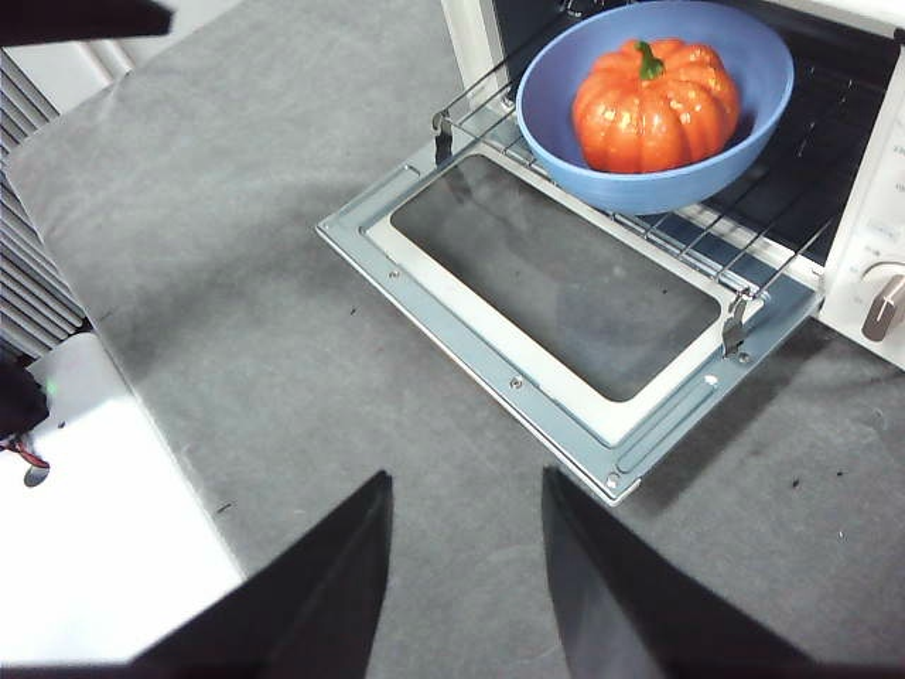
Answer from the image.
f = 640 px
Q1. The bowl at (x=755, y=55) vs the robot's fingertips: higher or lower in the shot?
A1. higher

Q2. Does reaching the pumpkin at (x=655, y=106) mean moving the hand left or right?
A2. right

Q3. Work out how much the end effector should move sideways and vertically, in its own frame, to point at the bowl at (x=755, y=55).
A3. 13.7 centimeters to the right; 8.7 centimeters up

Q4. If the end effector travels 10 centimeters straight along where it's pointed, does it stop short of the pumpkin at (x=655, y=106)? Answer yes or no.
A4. yes

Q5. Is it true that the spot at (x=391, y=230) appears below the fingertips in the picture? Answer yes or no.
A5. no

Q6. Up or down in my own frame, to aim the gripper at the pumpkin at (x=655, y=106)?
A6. up

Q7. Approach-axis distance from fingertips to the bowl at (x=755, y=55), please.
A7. about 22.5 centimeters

